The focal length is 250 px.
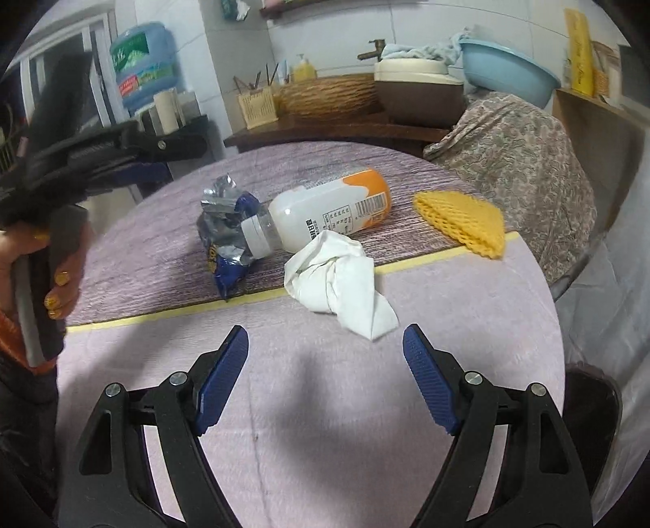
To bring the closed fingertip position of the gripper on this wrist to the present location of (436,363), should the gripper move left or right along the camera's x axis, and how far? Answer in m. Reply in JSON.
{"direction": "right", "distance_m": 0.040}

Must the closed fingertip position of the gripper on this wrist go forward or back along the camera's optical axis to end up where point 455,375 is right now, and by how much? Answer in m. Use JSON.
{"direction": "back", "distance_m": 0.056}

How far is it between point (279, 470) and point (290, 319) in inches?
4.62

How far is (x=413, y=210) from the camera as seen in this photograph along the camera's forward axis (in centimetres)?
27.2

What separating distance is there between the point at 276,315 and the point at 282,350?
0.034 metres

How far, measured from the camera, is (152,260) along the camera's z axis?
0.291 metres

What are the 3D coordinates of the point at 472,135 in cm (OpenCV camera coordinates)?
(36.3, -31.5, 48.5)

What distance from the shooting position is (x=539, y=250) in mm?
565

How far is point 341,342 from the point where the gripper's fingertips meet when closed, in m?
0.051

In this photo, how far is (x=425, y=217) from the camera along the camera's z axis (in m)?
0.249

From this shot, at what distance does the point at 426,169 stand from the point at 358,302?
0.270 metres

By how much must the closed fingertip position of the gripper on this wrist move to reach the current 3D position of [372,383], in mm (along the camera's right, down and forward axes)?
(29, 43, 19)

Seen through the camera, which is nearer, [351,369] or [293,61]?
[351,369]

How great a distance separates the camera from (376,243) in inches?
9.52

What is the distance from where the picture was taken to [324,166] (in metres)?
0.394

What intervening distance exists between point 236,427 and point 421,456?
121mm

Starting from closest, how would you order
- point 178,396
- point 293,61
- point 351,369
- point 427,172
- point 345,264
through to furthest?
point 178,396 → point 351,369 → point 345,264 → point 427,172 → point 293,61

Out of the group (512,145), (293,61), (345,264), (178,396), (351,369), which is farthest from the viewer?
(293,61)

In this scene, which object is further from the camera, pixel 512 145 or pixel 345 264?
pixel 512 145

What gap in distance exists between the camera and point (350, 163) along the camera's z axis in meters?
0.388

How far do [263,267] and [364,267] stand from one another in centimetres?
10.8

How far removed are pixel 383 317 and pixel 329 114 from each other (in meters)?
0.701

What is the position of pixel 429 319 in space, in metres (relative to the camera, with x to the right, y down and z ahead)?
(0.078, 0.043, 0.175)

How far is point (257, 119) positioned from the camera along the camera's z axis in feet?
2.824

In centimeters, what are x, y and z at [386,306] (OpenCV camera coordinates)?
(4.5, 3.3, 18.3)

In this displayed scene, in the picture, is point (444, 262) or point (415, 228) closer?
point (444, 262)

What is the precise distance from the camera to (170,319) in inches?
8.36
